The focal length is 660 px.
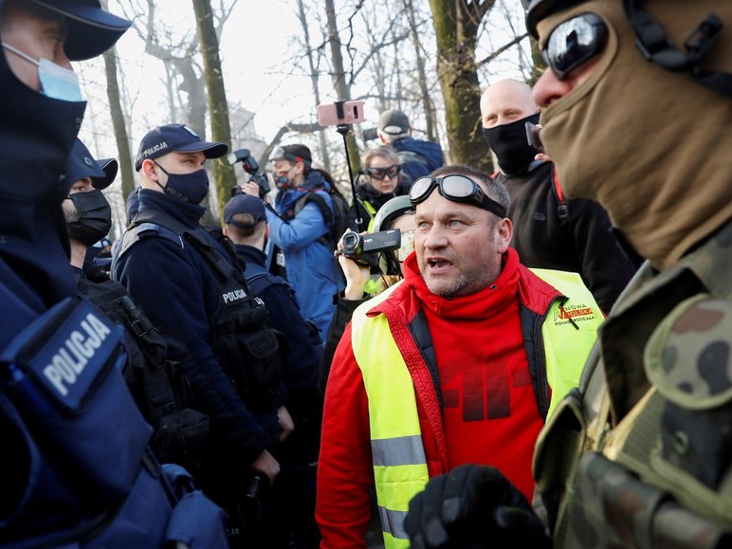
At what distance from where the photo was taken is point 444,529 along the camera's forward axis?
4.50 ft

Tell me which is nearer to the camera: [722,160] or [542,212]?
[722,160]

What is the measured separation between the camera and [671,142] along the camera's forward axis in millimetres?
1287

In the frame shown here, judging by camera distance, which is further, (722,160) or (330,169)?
(330,169)

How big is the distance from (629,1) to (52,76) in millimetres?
1270

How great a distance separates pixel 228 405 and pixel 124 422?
179 cm

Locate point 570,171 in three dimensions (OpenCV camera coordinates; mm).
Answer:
(447, -226, 1445)

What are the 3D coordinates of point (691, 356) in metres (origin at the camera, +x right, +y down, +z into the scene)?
(0.51, 0.13, 1.04)

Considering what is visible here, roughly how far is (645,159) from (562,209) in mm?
2084

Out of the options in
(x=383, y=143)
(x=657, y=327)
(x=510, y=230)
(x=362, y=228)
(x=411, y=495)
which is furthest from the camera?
(x=383, y=143)

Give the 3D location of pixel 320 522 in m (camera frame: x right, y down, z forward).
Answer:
(-0.17, 0.93, 2.46)

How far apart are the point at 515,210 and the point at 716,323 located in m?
2.64

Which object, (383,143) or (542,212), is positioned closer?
(542,212)

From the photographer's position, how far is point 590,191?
144 cm

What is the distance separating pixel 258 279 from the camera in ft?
13.8

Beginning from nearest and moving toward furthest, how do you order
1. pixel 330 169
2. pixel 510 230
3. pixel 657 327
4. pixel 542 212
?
pixel 657 327
pixel 510 230
pixel 542 212
pixel 330 169

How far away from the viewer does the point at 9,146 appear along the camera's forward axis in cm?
142

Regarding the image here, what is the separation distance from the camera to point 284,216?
602 cm

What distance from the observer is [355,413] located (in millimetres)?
2421

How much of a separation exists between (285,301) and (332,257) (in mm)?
1519

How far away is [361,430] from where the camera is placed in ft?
8.05

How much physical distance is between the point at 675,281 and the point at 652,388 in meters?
0.21

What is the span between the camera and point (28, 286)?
4.67 ft
